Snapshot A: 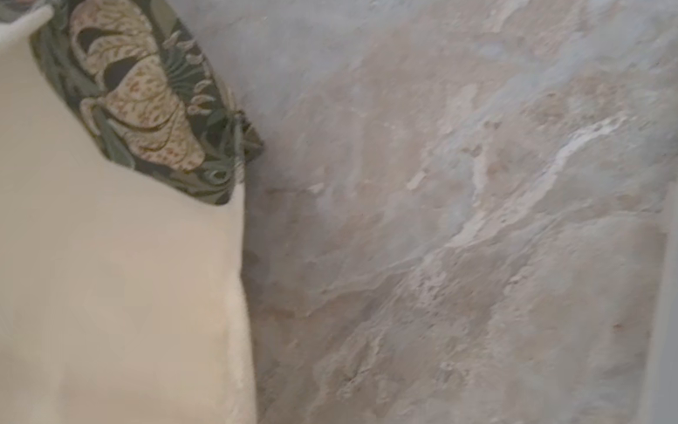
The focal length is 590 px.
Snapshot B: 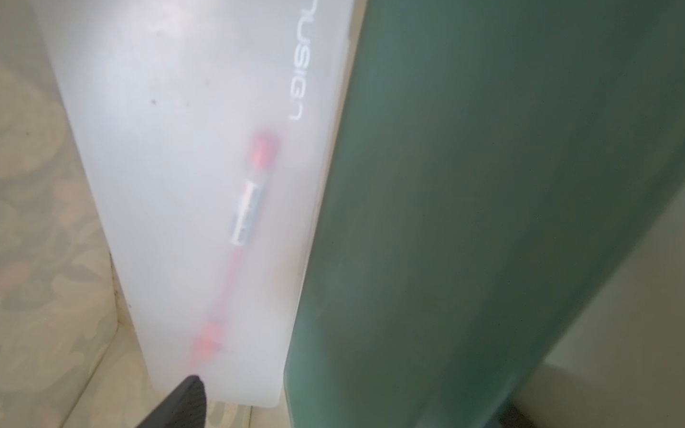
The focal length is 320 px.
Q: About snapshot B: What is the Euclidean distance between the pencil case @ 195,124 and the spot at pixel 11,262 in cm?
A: Estimated: 9.9 centimeters.
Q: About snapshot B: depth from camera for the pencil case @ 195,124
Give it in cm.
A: Approximately 9.9 centimeters.
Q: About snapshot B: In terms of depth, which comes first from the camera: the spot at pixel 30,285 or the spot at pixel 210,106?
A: Should be the spot at pixel 210,106.
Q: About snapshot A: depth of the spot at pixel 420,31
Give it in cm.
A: Roughly 35.4 centimeters.
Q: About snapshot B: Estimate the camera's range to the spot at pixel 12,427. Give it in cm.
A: It's 14.2 centimeters away.
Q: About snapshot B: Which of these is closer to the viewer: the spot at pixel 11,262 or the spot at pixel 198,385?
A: It looks like the spot at pixel 198,385 is nearer.
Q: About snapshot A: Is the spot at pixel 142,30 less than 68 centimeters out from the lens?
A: yes
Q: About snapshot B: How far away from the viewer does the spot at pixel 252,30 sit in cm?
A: Looks like 8.3 centimeters.
